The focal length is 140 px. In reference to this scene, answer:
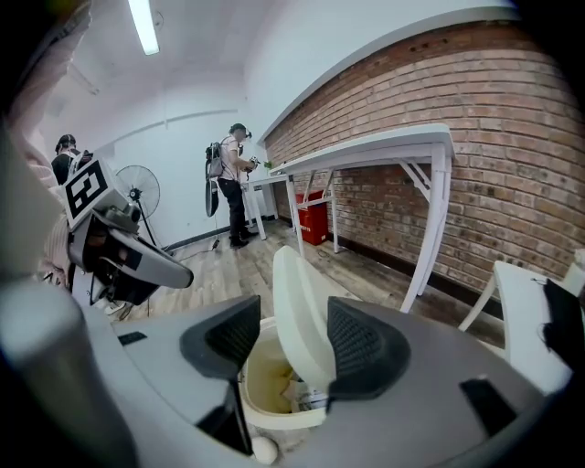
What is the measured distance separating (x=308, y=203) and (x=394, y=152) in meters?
0.656

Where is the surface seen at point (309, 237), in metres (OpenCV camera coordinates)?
(0.157, 0.062, 1.423)

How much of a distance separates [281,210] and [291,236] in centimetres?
76.5

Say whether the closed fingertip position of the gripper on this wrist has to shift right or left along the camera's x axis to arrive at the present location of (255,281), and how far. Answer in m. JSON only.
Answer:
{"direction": "left", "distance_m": 0.294}

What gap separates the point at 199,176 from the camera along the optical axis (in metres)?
1.905

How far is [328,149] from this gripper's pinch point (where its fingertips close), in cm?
39.4

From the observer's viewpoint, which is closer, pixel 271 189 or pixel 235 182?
pixel 235 182

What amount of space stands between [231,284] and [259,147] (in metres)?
2.218

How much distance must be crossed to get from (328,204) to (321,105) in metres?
0.903

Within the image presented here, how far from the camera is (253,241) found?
1.742 m

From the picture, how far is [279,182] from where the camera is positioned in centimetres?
209.5

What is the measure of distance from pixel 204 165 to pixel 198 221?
937 mm

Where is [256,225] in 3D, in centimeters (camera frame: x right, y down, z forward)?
(-68.5, -10.7, 242.5)

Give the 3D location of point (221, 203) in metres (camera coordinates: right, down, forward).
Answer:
(-1.258, -0.483, 2.193)

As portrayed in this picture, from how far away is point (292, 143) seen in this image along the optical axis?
4.861 ft

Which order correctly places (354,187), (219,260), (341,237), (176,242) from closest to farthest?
(354,187)
(341,237)
(219,260)
(176,242)

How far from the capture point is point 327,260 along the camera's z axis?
110.7 cm

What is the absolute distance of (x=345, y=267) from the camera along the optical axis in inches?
38.85

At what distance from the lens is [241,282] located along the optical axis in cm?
100.5

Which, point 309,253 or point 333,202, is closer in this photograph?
point 333,202

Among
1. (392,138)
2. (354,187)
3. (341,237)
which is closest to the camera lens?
(392,138)

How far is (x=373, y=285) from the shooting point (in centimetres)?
76.2

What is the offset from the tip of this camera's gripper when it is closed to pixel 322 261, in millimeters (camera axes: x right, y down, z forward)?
(238, 202, 1006)

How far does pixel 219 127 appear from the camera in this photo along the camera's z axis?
1.827 m

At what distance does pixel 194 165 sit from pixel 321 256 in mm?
2342

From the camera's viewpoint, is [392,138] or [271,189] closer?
[392,138]

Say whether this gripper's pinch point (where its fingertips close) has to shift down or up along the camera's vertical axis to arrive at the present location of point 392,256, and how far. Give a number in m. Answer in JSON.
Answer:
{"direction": "down", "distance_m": 0.124}
